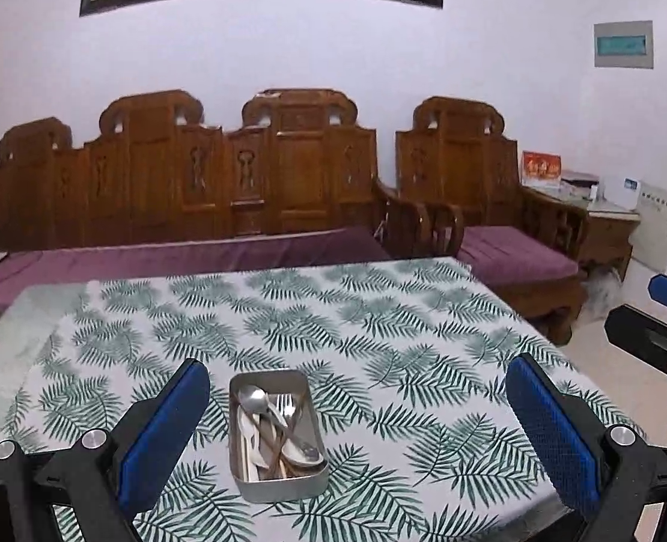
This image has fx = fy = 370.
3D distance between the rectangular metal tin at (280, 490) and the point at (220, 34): 171 cm
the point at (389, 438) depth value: 51 cm
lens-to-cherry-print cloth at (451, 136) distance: Not visible
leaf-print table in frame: True
